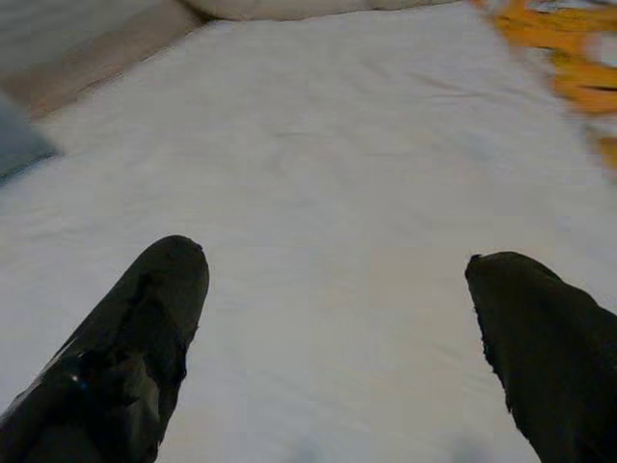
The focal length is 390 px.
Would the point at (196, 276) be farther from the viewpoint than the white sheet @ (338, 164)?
No.
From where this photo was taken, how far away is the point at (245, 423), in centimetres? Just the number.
21.8
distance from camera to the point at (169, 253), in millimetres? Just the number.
92
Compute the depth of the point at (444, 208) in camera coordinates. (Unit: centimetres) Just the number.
34.1
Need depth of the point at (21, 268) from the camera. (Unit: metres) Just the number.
0.345
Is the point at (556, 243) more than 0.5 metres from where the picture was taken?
No.
